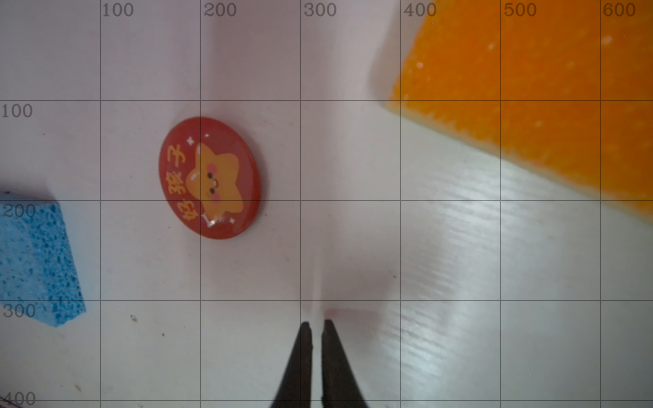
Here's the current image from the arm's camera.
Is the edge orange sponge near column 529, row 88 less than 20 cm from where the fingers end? Yes.
